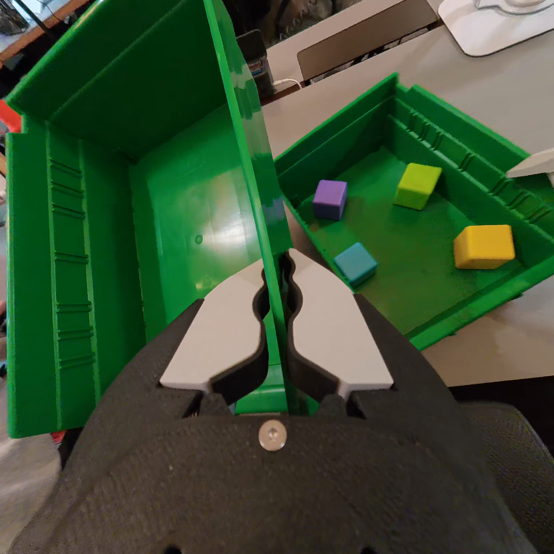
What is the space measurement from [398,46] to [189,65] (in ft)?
1.498

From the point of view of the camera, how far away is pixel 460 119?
255 mm

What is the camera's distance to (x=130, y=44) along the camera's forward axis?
0.611 ft

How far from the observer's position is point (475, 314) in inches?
8.10

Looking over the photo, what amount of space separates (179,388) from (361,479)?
4.7 cm

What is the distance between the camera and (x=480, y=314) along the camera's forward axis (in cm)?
21.1

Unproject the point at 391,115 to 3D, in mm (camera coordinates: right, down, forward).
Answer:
(164, -231, 333)

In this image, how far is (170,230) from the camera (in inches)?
9.93

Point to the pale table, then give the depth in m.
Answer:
[494, 90], 0.357 m

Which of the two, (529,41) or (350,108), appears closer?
(350,108)

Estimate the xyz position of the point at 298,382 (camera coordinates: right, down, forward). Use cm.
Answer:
(0.7, 3.3, 7.3)

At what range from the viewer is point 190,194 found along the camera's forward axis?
247mm

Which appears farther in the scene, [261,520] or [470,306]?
[470,306]

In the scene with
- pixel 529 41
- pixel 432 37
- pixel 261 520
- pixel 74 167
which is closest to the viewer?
pixel 261 520

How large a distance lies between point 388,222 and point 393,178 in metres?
0.075

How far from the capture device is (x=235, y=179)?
0.742 ft

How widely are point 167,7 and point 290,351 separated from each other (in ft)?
0.841

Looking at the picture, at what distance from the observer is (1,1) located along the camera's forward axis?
111.1 cm
